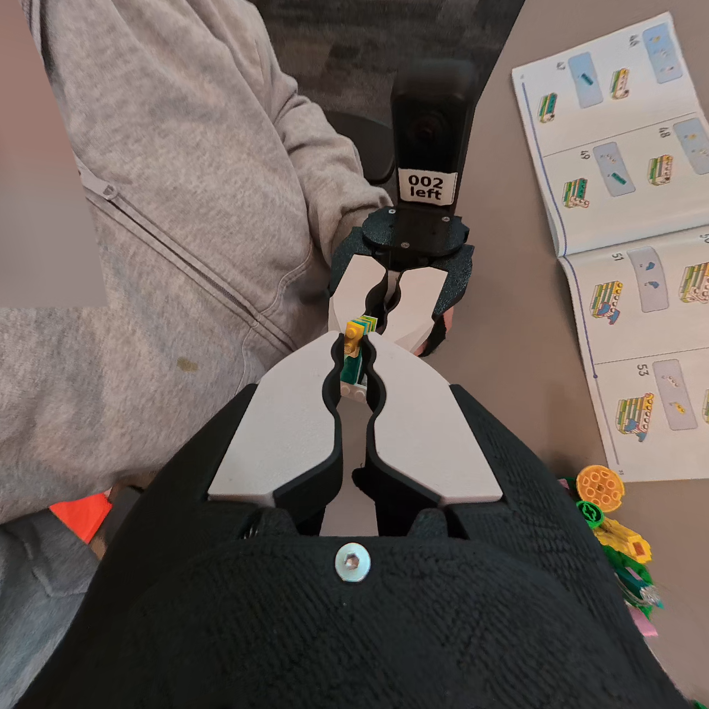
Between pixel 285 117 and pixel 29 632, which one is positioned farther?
pixel 285 117

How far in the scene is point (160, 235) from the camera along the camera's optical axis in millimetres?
199

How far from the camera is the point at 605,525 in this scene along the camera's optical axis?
0.673 ft

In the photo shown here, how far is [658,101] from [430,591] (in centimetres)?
41.5

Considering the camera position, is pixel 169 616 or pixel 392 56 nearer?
pixel 169 616

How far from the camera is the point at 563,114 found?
0.28 m

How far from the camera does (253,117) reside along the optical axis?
22.8 cm

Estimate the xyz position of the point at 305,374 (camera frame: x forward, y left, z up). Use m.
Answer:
(0.100, 0.016, -0.007)

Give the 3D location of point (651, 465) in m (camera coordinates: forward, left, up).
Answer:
(0.235, -0.234, -0.087)

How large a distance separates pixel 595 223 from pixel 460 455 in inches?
11.55

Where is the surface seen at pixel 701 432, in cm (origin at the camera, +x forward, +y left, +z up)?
(22.9, -26.6, -6.0)

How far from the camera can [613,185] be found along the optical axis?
25.8 centimetres

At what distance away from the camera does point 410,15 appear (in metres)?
1.13

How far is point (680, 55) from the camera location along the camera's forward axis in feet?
0.84

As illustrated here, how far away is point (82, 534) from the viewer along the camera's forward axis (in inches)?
44.26

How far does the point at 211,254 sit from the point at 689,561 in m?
0.42

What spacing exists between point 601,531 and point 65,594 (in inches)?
14.91

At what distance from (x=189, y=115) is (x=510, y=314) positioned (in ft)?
0.95

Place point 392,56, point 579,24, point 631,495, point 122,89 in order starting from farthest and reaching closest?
point 392,56 → point 579,24 → point 631,495 → point 122,89

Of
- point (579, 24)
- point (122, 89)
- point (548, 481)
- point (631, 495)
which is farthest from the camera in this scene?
point (579, 24)

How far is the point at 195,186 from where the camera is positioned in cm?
20.6

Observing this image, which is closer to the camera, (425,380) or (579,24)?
(425,380)

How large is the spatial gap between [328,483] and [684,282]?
12.56 inches
